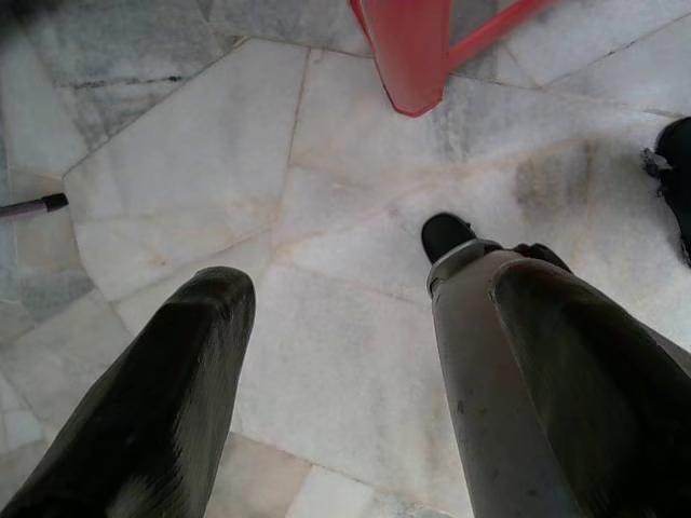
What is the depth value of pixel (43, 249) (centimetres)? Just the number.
76.2
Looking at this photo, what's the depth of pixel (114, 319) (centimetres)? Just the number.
75.0
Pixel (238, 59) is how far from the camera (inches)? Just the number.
24.5
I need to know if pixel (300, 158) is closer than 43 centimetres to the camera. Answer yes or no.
no
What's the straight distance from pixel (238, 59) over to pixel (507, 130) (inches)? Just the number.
15.2
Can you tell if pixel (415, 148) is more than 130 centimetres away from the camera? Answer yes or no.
no
